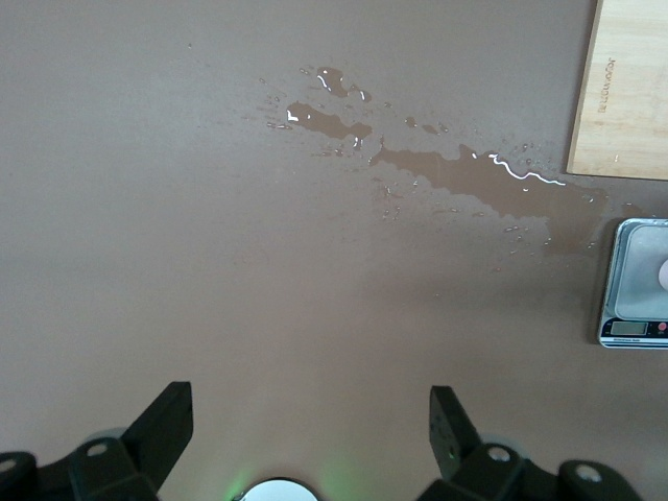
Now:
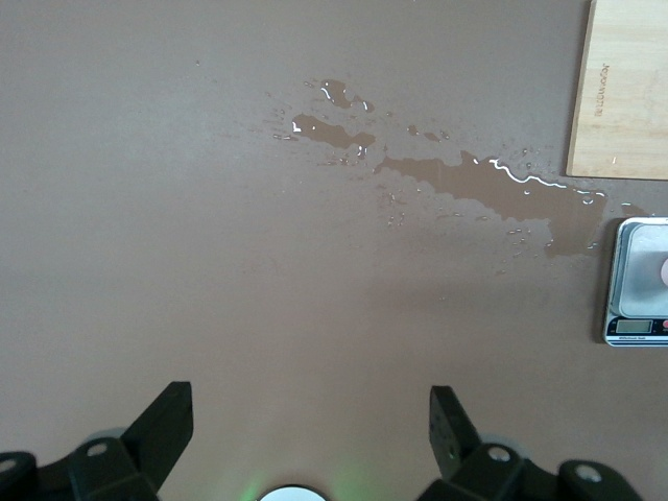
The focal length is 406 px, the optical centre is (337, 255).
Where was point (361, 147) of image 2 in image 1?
[357, 138]
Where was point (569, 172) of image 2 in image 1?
[569, 170]
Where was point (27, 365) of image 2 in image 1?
[12, 353]
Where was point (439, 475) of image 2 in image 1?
on the gripper
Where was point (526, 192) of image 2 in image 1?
[525, 189]
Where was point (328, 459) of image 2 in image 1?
[316, 453]
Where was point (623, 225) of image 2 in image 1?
[622, 226]
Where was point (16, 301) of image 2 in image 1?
[0, 287]
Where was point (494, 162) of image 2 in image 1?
[493, 157]
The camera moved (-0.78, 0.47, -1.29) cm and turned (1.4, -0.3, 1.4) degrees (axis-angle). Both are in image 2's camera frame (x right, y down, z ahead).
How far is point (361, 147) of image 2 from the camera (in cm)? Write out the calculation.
Match in image 1: (357, 138)
Lens distortion: small
With the camera's turn undone = (357, 138) rotated by (-1.4, 0.3, -1.4) degrees = (356, 148)
Shift in x = 356 - 361 = -5 px, too small to triangulate
Estimated depth ≈ 59.3 cm
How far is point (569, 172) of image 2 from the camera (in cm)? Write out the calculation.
Match in image 1: (569, 170)
Lens distortion: small
With the camera's turn undone = (569, 170) rotated by (-1.4, 0.3, -1.4) degrees = (569, 174)
Shift in y = 174 - 172 = 2 px, too small to triangulate
Estimated depth ≈ 59.2 cm
